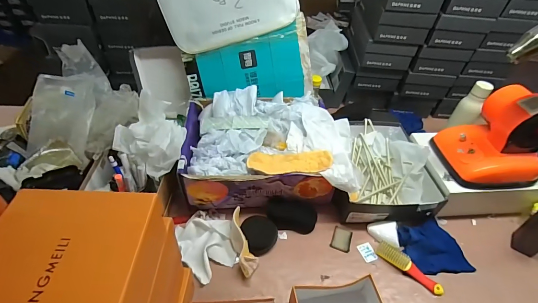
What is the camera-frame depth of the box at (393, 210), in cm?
85.4
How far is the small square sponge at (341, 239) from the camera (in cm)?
74.1
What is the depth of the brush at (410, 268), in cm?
69.1
